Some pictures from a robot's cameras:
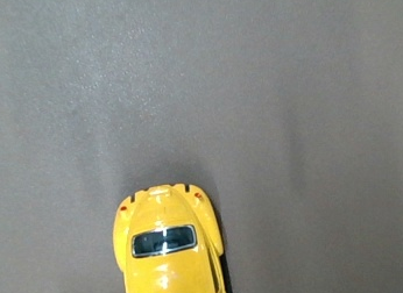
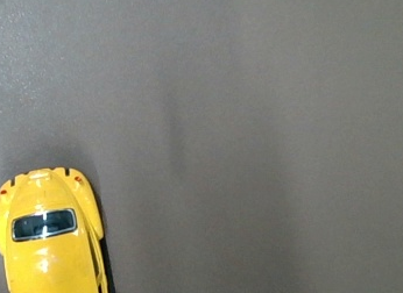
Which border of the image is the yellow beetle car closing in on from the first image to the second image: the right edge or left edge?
left edge

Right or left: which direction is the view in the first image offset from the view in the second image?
left

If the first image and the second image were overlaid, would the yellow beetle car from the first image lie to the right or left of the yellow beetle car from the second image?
right

